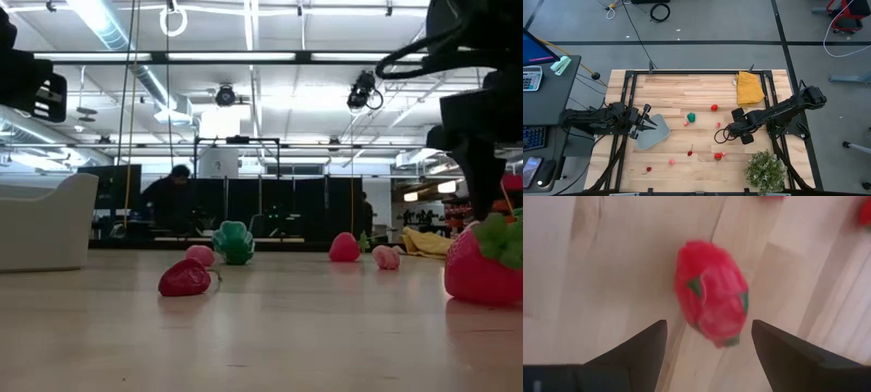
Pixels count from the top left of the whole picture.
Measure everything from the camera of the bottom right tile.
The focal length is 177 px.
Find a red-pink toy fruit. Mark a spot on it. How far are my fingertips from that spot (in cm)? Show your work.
Where the fingertips would meet: at (712, 325), depth ≈ 10.9 cm
Red-pink toy fruit: at (712, 293), depth ≈ 9.9 cm
Forward = object depth − fingertip depth = 9.9 − 10.9 = -1.0 cm
Right of the fingertips ≈ -0.1 cm
Down from the fingertips ≈ -1.9 cm
Distance = √(forward² + right² + down²) = √((-1.0)² + (-0.1)² + (-1.9)²) = 2.1 cm
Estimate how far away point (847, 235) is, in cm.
16.7
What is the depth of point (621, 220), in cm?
11.9
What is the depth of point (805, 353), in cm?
6.5
